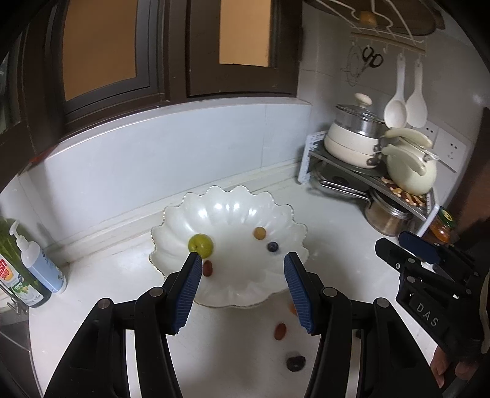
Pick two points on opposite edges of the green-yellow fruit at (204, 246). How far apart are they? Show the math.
True size ≈ 4.7 cm
Edge pixels: (190, 238), (212, 251)
Size in pixels = √((212 - 190)² + (251 - 238)²) = 26 px
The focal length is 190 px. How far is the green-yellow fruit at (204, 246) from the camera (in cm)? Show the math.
Distance = focal length × true size / size in pixels = 190 × 4.7 / 26 = 34.3 cm
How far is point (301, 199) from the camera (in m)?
0.527
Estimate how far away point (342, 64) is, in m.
0.399
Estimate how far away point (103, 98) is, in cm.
29.9
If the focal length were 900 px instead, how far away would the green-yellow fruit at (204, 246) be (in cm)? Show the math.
Distance = focal length × true size / size in pixels = 900 × 4.7 / 26 = 162.7 cm
